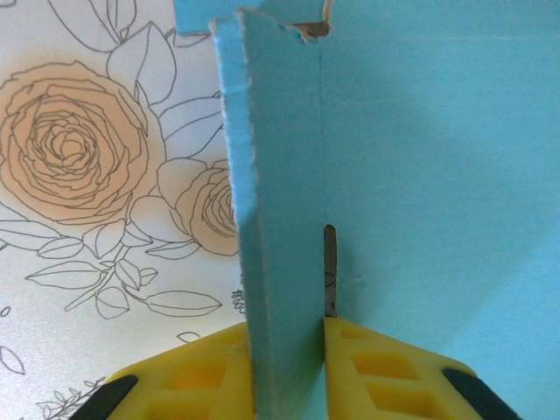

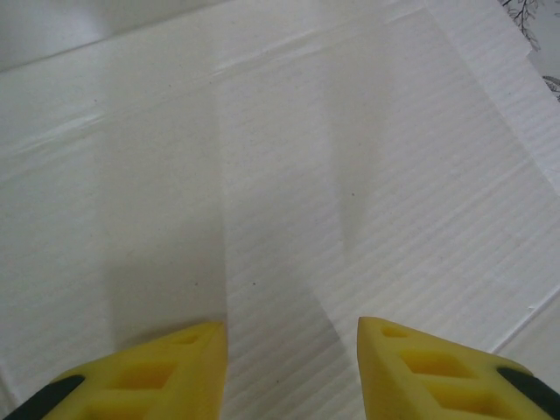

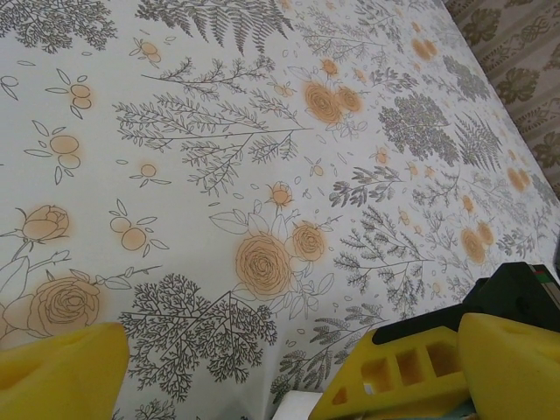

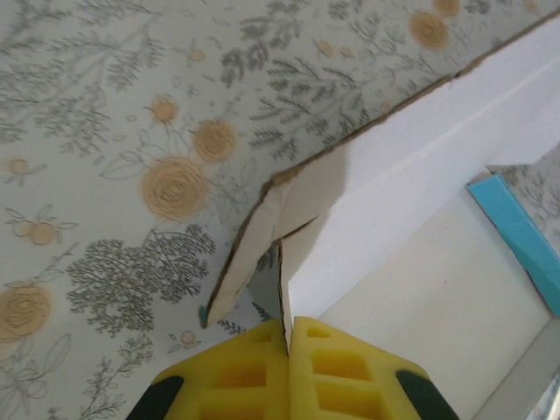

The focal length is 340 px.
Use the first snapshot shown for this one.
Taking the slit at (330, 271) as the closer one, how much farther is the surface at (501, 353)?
20 mm

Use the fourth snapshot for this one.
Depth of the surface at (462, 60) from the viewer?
304 mm

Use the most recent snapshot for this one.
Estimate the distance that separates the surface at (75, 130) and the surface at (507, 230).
309 mm

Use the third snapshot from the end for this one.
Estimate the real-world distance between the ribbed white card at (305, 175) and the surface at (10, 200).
87 mm

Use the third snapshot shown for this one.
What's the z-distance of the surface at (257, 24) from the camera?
307 mm

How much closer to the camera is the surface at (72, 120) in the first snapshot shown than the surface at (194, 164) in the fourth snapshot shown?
143 mm

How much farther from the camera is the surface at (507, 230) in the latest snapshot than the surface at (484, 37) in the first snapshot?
169 mm

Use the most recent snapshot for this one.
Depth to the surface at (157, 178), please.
215 mm

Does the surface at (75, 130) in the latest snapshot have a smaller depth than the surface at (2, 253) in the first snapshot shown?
No

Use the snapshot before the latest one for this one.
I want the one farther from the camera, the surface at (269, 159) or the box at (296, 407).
The surface at (269, 159)

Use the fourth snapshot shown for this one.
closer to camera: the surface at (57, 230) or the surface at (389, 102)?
The surface at (57, 230)

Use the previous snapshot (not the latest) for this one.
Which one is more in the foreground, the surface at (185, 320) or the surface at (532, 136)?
The surface at (185, 320)

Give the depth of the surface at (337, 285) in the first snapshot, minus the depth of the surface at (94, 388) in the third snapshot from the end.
38 mm

